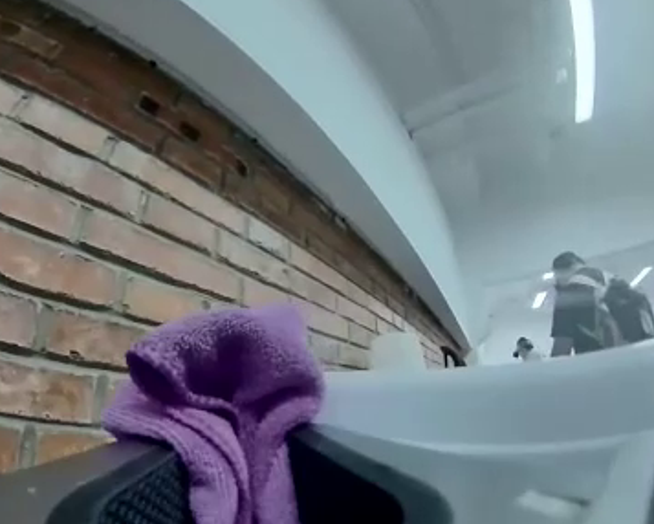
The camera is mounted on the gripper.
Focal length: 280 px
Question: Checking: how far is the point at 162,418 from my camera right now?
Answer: 65 mm

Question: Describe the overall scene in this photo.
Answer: A purple cloth is held by a dark gripper in the foreground, next to a brick wall and a smooth white surface. The ceiling is white with bright strip lights, and people can be seen in the background on the right.

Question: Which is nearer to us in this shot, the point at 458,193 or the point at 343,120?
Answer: The point at 343,120

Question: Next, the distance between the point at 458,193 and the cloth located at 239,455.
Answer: 3575 mm

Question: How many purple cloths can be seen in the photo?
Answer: Just one.

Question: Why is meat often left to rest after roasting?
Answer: Resting helps the meat hold on to its juices when it is cut.

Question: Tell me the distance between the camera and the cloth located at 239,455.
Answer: 72 mm

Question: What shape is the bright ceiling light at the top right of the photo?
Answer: It is a long, narrow strip.

